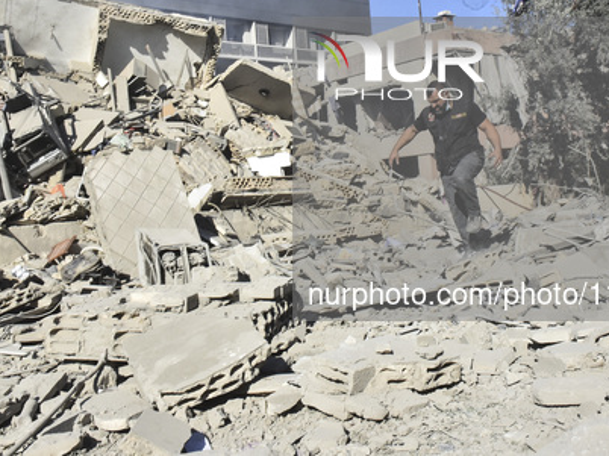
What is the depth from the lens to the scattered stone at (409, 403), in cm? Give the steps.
Edges: (387, 410), (427, 397)
True size across the line of sight ≈ 27.8 cm
Apparent size = √((427 - 387)² + (410 - 397)²) = 42 px
Focal length ≈ 680 px
Depth = focal length × true size / apparent size = 680 × 27.8 / 42 = 450.1 cm
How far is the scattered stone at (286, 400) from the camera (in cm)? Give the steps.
Edges: (266, 412), (301, 389)
True size across the line of sight ≈ 28.3 cm
Apparent size = √((301 - 266)² + (412 - 389)²) = 42 px
Depth = focal length × true size / apparent size = 680 × 28.3 / 42 = 458.2 cm
